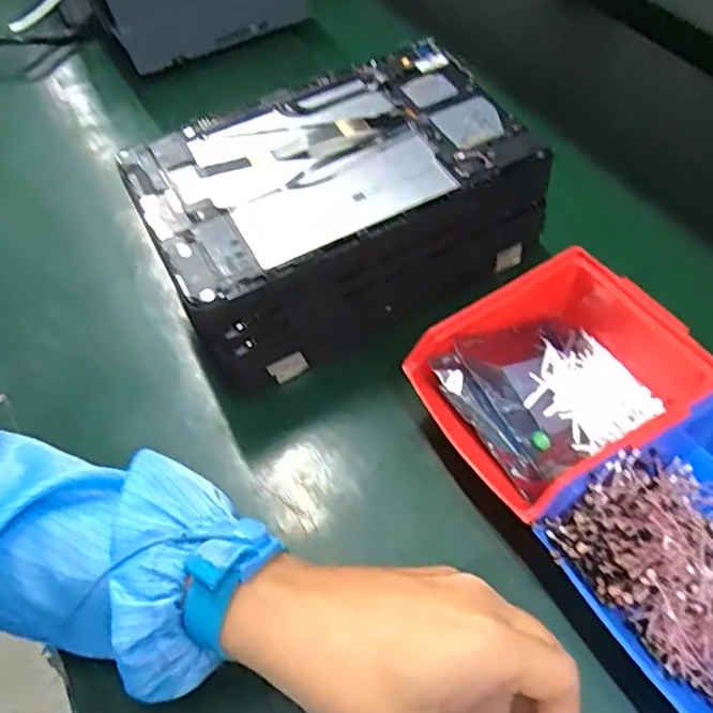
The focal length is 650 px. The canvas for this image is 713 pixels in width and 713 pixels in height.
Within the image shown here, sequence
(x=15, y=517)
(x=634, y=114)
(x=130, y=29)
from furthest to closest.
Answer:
(x=634, y=114)
(x=130, y=29)
(x=15, y=517)

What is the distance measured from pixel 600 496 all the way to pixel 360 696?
150 mm

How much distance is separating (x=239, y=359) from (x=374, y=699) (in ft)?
0.697

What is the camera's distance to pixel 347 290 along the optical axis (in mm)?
404

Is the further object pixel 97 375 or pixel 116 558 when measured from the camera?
pixel 97 375

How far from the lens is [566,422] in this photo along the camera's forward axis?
0.366 meters

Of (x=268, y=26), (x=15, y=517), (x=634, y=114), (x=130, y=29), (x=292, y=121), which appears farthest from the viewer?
(x=634, y=114)

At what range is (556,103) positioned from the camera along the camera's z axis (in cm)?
157.1

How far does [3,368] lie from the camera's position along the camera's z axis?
461 millimetres

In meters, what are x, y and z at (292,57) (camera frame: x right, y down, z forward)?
(-0.070, -0.327, 0.709)

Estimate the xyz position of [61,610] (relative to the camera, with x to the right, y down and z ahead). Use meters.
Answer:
(-0.133, 0.115, 0.293)

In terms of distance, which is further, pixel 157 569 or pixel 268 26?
pixel 268 26

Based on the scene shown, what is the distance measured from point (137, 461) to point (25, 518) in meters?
0.054

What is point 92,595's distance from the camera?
28.2cm

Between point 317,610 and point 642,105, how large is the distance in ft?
5.390

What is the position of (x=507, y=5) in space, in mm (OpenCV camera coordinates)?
(334, -773, 1429)

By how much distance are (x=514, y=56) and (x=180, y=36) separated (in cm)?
108.8

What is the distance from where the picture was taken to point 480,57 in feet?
4.808

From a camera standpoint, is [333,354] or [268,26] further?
[268,26]

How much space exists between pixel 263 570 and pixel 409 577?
0.203ft

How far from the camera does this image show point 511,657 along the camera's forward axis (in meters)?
0.251

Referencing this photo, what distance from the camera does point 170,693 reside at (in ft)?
0.914

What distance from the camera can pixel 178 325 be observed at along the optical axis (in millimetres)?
460
